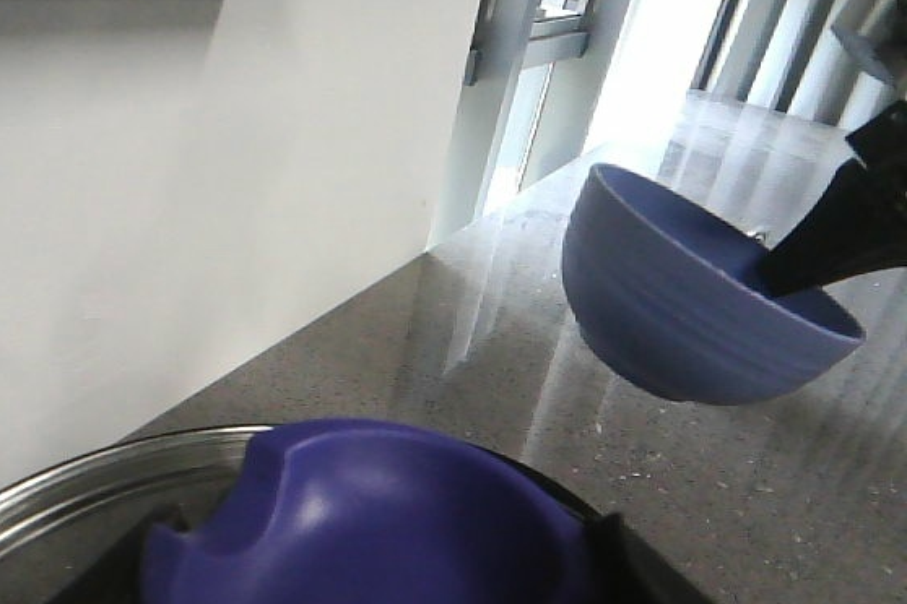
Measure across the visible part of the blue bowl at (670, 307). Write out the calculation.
True span ~ 12.1 cm
Edges: (566, 235), (809, 380)
Span in pixels = sqrt((809 - 566)**2 + (380 - 235)**2) = 283 px
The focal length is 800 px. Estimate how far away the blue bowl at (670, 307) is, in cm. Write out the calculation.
Distance from the camera = focal length * true span / span in pixels = 800 * 12.1 / 283 = 34.2 cm
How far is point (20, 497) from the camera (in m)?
0.225
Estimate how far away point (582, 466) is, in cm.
58.1
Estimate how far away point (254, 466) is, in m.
0.117
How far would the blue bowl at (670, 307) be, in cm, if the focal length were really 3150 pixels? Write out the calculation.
Distance from the camera = focal length * true span / span in pixels = 3150 * 12.1 / 283 = 134.7 cm
